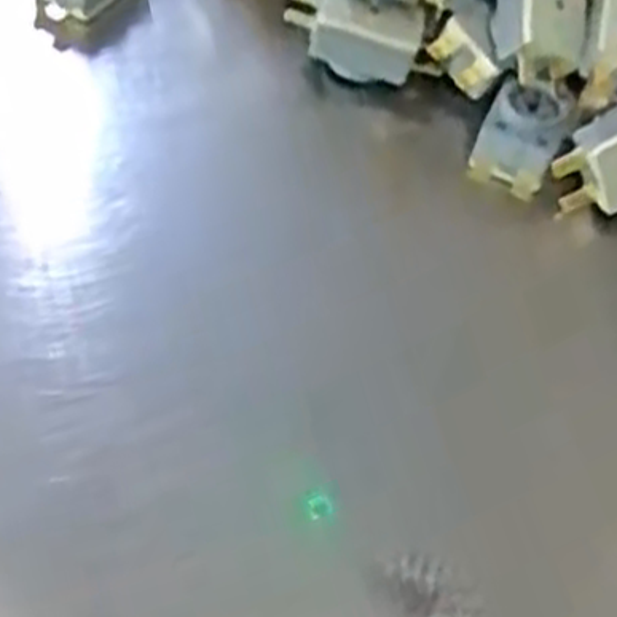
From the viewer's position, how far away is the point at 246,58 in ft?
1.465

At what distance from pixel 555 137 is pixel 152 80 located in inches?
5.59

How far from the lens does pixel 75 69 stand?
0.423 m

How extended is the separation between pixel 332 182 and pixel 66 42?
112 mm

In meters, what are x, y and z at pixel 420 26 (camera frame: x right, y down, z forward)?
(0.040, -0.100, 0.433)

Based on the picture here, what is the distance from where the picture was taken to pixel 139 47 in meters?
0.435

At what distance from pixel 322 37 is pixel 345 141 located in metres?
0.038

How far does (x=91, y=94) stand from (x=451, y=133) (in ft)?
0.435

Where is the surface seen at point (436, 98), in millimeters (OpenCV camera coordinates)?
(46, -76, 440)

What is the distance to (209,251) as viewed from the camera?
0.458 m

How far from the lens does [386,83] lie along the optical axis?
438 millimetres

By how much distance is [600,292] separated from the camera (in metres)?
0.416

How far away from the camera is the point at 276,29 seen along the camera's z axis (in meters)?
0.454

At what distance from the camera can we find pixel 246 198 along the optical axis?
0.435m

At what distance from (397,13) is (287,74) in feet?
0.148

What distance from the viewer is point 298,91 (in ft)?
1.452

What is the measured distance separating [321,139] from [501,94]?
0.067 m

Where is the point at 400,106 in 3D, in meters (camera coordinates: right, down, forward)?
(0.034, -0.074, 0.441)
